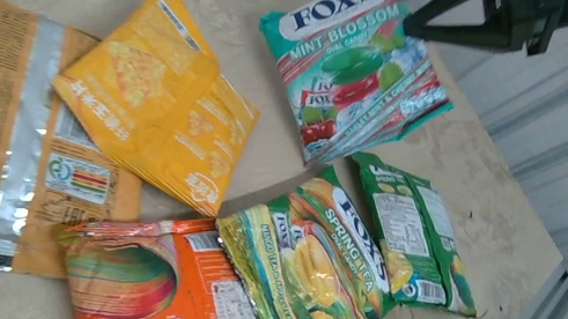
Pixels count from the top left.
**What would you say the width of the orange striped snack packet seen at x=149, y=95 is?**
Approx. 12 centimeters.

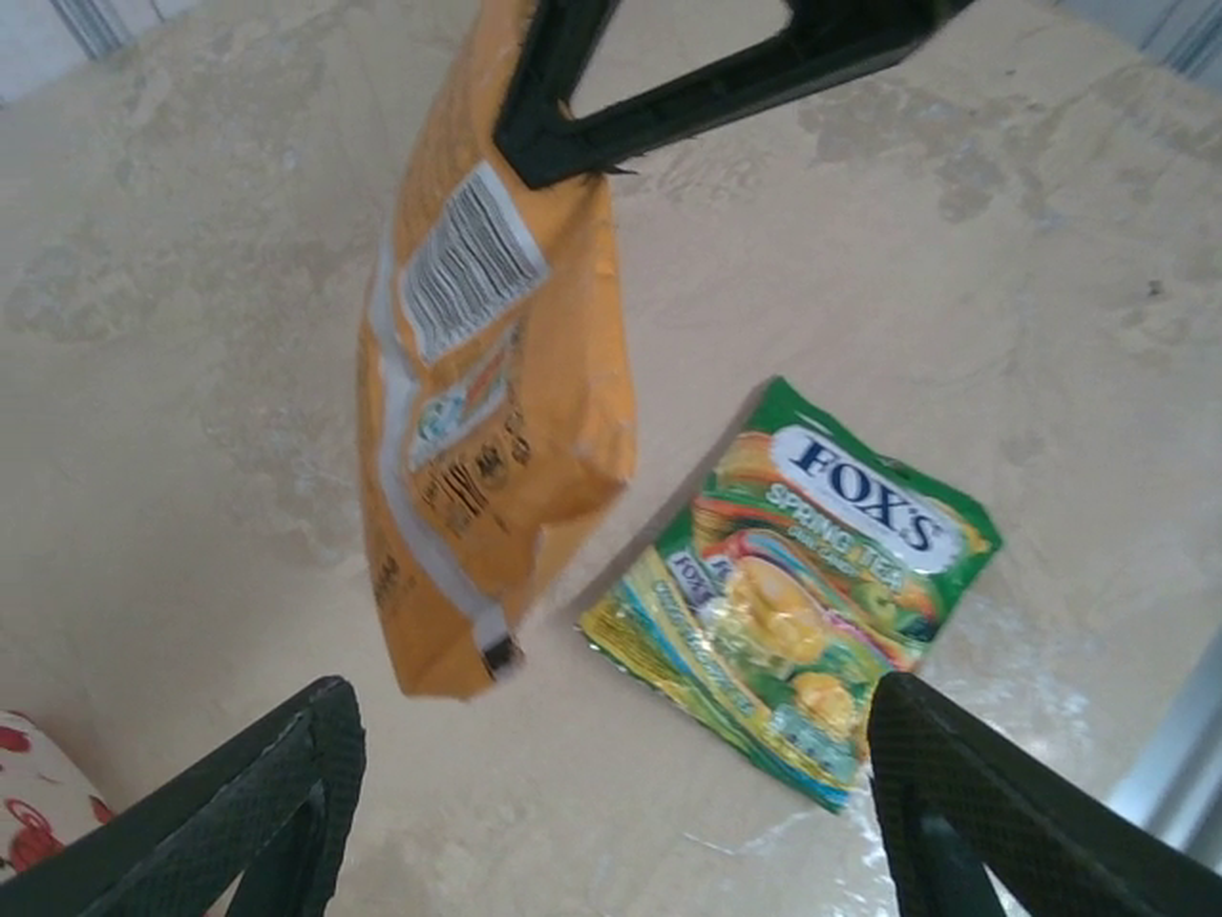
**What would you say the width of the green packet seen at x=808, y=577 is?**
Approx. 12 centimeters.

